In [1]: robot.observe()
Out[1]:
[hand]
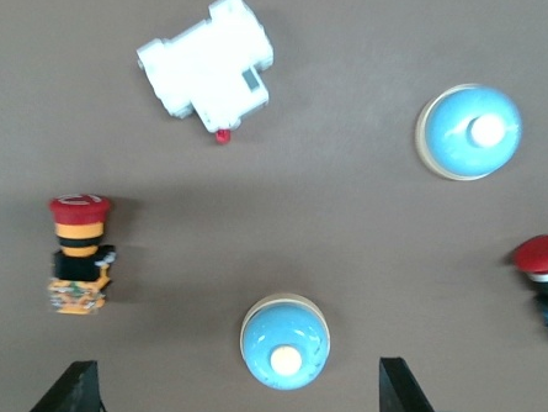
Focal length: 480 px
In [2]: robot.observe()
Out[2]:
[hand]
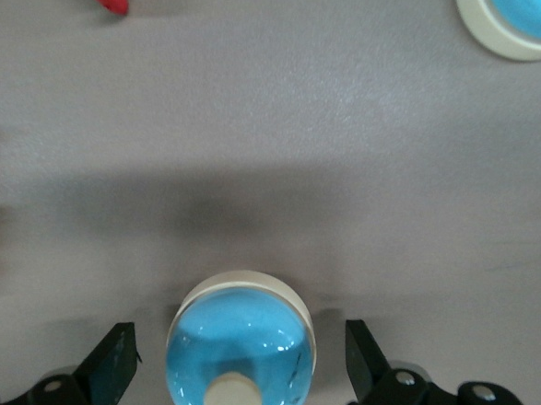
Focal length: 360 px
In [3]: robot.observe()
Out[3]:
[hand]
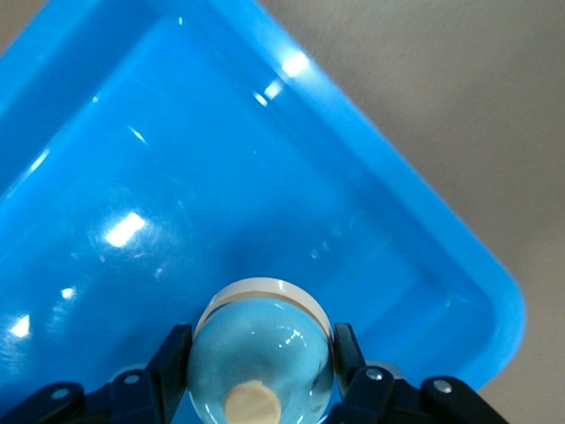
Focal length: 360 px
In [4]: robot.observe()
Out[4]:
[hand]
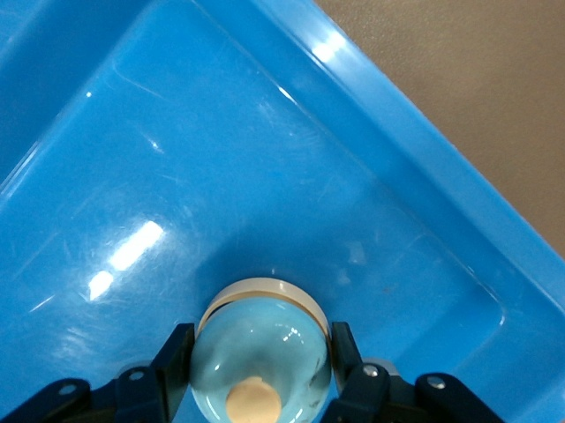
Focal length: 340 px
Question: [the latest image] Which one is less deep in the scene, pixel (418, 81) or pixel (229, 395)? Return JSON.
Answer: {"estimate": "pixel (229, 395)"}

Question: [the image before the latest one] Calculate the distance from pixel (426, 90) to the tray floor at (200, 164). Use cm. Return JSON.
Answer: {"estimate_cm": 12.4}

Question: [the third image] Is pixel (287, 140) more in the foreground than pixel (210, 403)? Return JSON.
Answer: {"estimate": false}

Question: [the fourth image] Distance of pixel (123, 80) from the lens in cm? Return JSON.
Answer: {"estimate_cm": 14.8}

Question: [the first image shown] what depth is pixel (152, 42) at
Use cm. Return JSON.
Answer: {"estimate_cm": 32.4}

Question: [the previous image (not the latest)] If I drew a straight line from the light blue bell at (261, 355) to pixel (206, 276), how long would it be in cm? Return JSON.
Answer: {"estimate_cm": 8.0}

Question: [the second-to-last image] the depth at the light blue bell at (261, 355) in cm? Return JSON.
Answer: {"estimate_cm": 12.5}

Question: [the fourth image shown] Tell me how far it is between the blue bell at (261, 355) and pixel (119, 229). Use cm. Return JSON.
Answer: {"estimate_cm": 8.8}

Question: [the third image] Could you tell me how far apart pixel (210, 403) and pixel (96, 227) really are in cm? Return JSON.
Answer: {"estimate_cm": 11.3}

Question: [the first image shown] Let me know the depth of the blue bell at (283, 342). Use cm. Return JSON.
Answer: {"estimate_cm": 31.5}

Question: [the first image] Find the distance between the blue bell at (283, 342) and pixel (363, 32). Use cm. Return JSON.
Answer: {"estimate_cm": 21.5}

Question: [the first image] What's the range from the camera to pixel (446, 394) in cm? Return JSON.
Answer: {"estimate_cm": 35.5}

